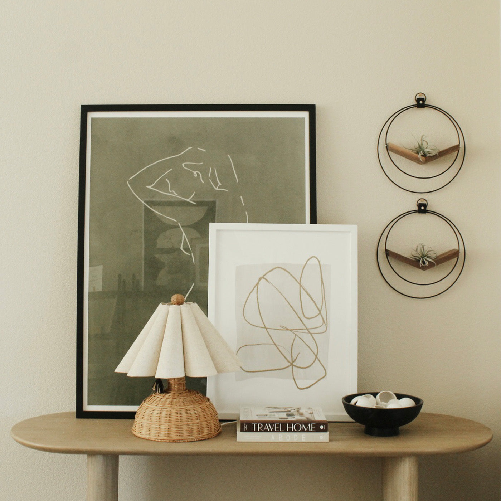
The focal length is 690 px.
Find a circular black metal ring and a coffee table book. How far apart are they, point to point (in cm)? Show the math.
Circular black metal ring: pixel (441, 174), depth ≈ 237.5 cm
Coffee table book: pixel (281, 424), depth ≈ 200.5 cm
Difference in the image plane ≈ 95.6 cm
Depth difference = 237.5 − 200.5 = 37.0 cm
Straight-line distance = √(difference in the image plane² + depth difference²) = √(95.6² + 37.0²) = 102.5 cm
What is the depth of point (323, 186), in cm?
237.5
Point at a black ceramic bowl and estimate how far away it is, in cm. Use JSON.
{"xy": [382, 415], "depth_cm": 200.7}
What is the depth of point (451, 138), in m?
2.384
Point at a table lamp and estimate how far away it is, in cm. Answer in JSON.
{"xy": [173, 362], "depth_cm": 195.5}
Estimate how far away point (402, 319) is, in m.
2.354
